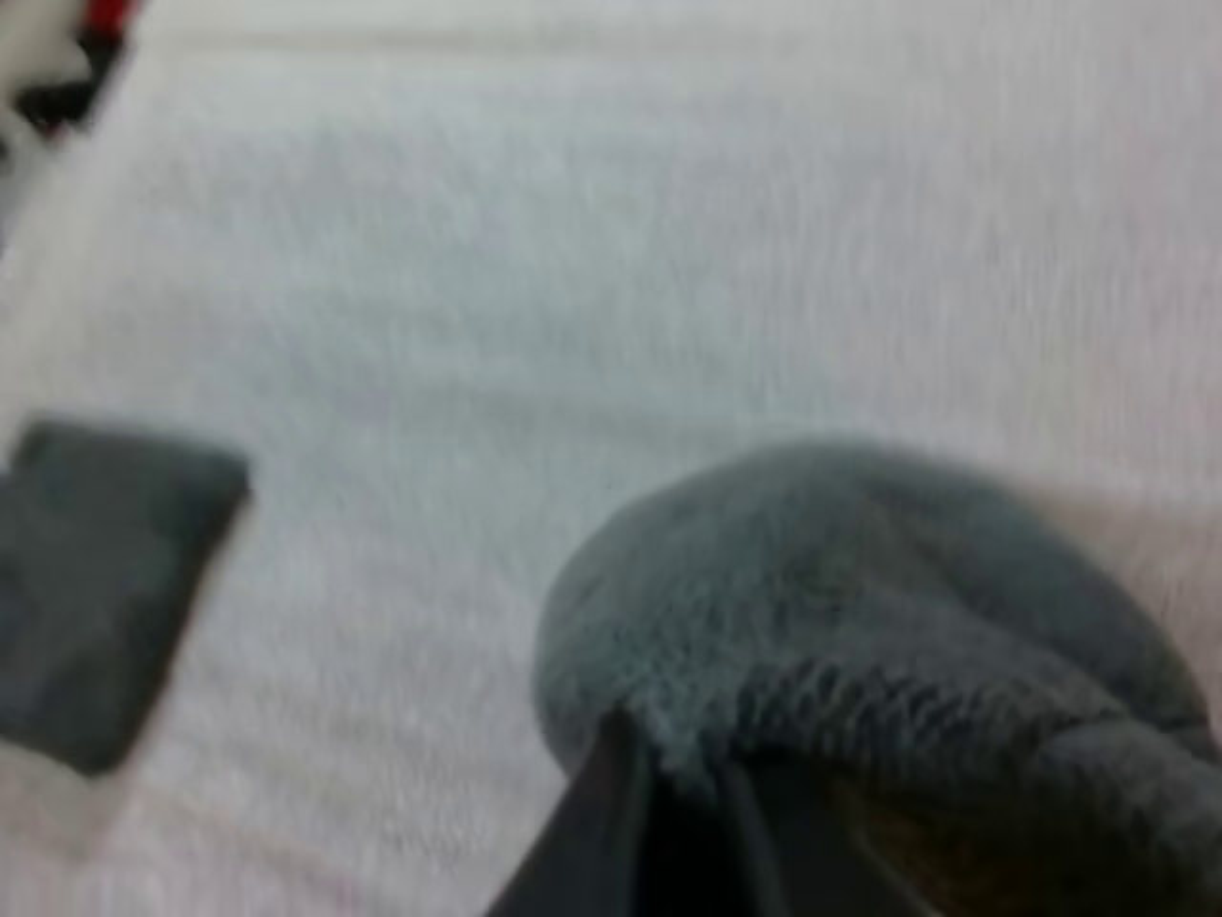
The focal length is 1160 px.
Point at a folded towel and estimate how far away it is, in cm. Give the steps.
Pixel: (105, 585)
Edge pixels: (11, 739), (145, 435)
Size in the image = √((145 − 11)² + (739 − 435)²) = 332 px
Physical size ≈ 14.0 cm
Distance = focal length × physical size / size in the image = 1160 × 14.0 / 332 = 48.9 cm
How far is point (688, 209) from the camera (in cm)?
50.3
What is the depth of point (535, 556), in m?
0.473
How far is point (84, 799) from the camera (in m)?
0.503
